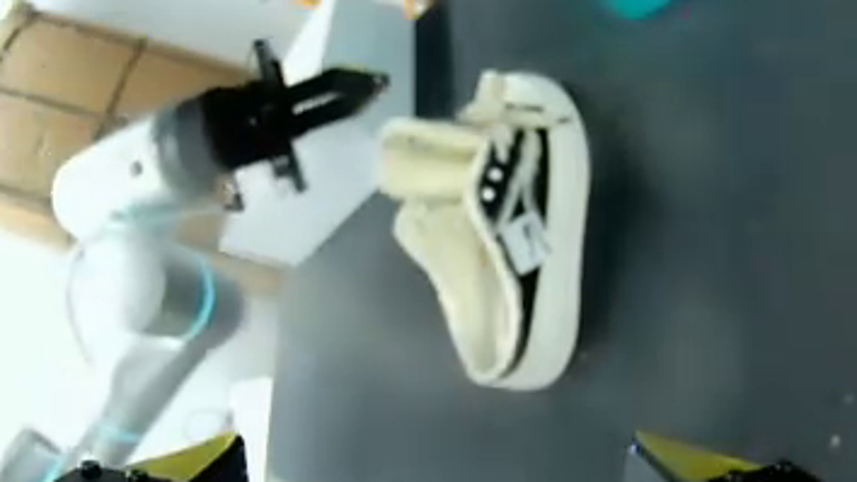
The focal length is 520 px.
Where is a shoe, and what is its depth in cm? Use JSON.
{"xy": [499, 236], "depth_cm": 33.4}
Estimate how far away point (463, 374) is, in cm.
43.9
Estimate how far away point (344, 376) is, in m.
0.625
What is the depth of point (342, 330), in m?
0.664
